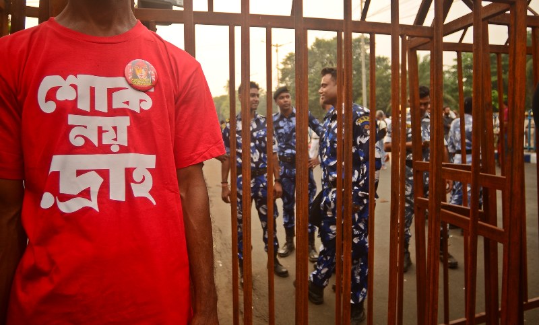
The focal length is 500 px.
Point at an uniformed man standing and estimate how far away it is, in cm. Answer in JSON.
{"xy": [255, 174], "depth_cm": 442.4}
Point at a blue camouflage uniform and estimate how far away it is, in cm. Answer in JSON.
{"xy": [357, 202], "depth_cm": 335.5}
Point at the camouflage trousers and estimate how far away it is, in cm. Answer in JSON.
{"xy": [331, 247], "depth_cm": 363.1}
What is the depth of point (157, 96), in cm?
183.4
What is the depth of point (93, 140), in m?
1.766
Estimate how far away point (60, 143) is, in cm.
174.3
